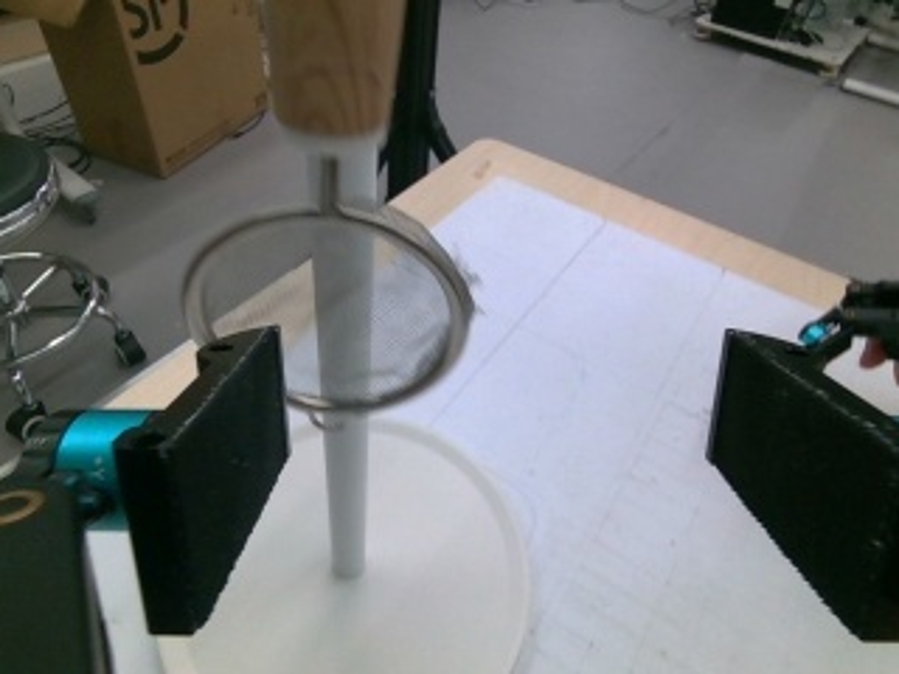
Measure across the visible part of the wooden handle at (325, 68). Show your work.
True size: about 2.9 cm
Edges: (271, 68), (394, 68)
Size in pixels = 394 - 271 = 123 px
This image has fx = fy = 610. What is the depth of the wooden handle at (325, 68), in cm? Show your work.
Depth = focal length * true size / size in pixels = 610 * 2.9 / 123 = 14.4 cm
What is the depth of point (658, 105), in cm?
234.2
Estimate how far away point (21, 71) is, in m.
2.13
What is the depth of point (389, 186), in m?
1.59
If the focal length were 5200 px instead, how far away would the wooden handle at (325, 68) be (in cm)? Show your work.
Depth = focal length * true size / size in pixels = 5200 * 2.9 / 123 = 122.6 cm
